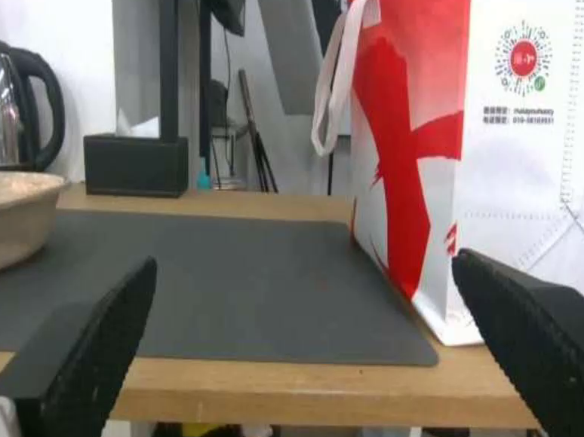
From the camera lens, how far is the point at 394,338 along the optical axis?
0.340m

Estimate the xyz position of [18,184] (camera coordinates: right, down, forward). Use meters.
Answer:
(-0.381, -0.036, 0.492)

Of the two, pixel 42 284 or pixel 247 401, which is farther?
pixel 42 284

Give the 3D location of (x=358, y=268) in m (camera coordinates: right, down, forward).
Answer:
(0.087, 0.051, 0.495)

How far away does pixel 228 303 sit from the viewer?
38.0 centimetres

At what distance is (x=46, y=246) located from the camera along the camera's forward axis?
19.42 inches

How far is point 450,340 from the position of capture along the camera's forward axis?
335mm

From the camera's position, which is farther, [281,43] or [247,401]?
[281,43]

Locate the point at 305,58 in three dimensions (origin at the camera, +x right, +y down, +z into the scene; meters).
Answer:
(0.066, -0.585, 1.807)

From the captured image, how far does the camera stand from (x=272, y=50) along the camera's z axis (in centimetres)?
205.7

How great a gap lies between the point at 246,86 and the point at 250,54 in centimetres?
37.4

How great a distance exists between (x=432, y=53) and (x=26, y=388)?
0.332 meters

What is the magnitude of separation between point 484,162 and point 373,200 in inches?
4.80

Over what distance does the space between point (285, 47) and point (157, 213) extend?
143.8 cm

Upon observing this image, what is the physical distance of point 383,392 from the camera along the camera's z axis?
274 mm

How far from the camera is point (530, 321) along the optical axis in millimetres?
88

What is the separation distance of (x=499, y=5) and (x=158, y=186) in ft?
2.223

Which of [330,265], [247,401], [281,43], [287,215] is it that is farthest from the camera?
[281,43]

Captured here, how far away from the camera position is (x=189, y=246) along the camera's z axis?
1.755 feet

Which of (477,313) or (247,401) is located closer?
(477,313)

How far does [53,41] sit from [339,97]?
2.572ft

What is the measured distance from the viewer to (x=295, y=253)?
532 millimetres

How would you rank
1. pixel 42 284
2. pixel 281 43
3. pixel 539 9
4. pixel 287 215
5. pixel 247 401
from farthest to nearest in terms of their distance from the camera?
1. pixel 281 43
2. pixel 287 215
3. pixel 42 284
4. pixel 539 9
5. pixel 247 401
